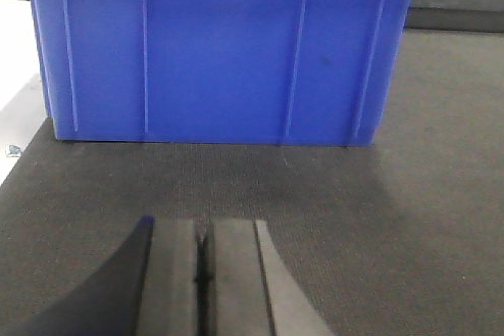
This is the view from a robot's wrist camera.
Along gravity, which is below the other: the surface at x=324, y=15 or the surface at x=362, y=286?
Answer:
The surface at x=362, y=286.
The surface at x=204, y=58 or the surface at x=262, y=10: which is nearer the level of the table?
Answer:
The surface at x=204, y=58.
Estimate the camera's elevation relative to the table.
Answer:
~20.7 centimeters.
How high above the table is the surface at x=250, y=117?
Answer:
~3.3 centimeters.
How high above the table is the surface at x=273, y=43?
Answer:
~10.6 centimeters.
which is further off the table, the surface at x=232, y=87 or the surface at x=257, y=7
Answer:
The surface at x=257, y=7.
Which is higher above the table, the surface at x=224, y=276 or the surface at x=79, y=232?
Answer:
The surface at x=224, y=276.
